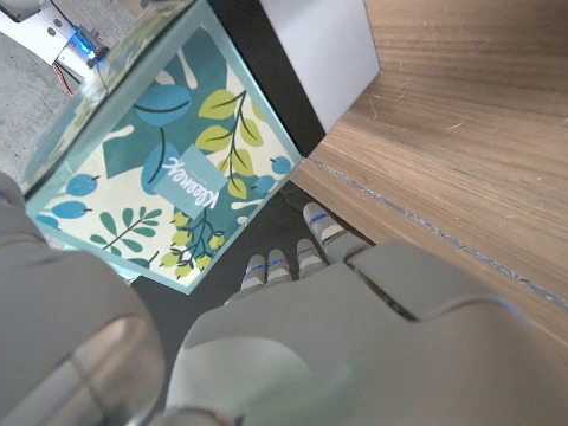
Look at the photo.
Depth estimate for the surface at (522, 142), please.
about 16.4 cm

In this picture, how far from the camera is the surface at (118, 221)?
about 13.6 cm

Tell me which of the surface at (126, 98) and the surface at (252, 225) is more distant from the lens.
the surface at (252, 225)

Which has more distance from the camera: the surface at (265, 72) or the surface at (504, 270)?
the surface at (504, 270)

Depth to the surface at (542, 178), please.
about 17.3 cm

How much is the distance from the surface at (265, 72) to the surface at (522, 142)?
about 15.2 cm

